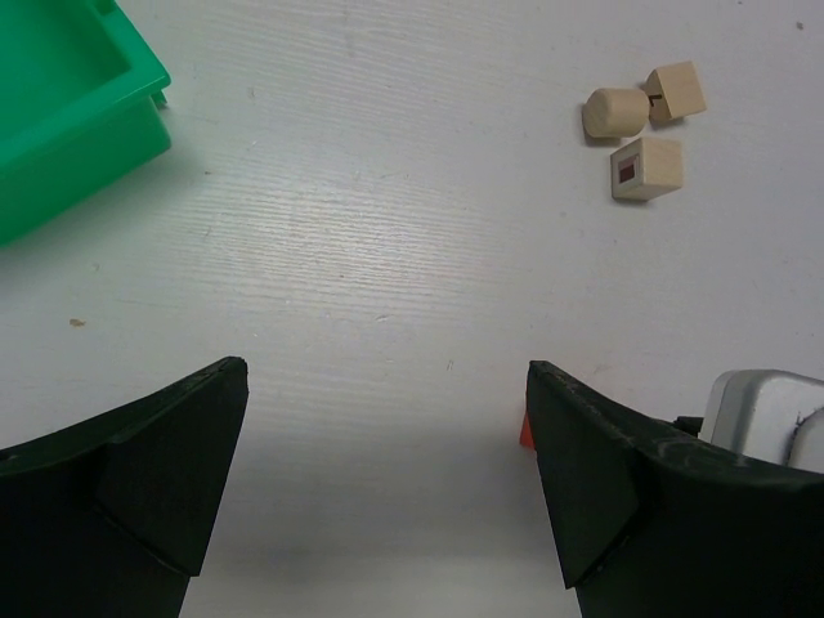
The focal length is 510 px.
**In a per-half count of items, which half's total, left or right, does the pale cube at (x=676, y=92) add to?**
right

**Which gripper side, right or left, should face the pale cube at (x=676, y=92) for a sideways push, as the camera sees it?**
right

